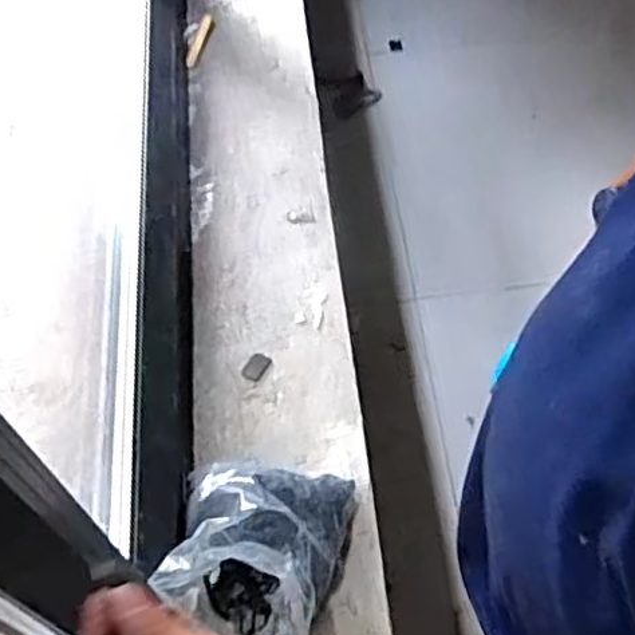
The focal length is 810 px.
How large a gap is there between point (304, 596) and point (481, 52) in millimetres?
1793

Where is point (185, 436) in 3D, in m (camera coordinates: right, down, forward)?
(-0.142, 0.128, 0.881)

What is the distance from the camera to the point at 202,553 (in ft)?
2.38

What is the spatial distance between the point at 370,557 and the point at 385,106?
152.9cm

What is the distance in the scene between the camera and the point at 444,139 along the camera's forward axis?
2.16 metres

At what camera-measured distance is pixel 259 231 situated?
3.476 feet

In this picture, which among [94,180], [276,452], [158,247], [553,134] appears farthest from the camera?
[94,180]

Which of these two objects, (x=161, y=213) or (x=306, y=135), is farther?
(x=306, y=135)

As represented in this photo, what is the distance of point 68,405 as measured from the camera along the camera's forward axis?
946mm

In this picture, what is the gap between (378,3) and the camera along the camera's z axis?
2180mm

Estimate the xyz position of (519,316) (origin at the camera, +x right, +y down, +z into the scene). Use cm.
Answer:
(42.2, -0.1, 168.9)

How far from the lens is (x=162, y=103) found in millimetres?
1123

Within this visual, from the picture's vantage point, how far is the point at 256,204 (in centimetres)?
108.0

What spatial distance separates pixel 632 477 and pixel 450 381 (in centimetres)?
135.8

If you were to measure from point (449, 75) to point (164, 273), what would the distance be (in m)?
1.43

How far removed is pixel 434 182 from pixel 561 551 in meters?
1.88

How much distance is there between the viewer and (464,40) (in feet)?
7.15

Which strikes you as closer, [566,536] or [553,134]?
[566,536]

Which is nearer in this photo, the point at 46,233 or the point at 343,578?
the point at 343,578

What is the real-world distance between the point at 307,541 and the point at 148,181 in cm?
51.2

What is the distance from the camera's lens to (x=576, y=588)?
336 millimetres

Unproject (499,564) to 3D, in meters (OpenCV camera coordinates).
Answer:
(0.097, 0.132, 0.429)

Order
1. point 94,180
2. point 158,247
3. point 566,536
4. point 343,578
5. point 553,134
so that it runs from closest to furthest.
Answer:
point 566,536
point 343,578
point 158,247
point 553,134
point 94,180
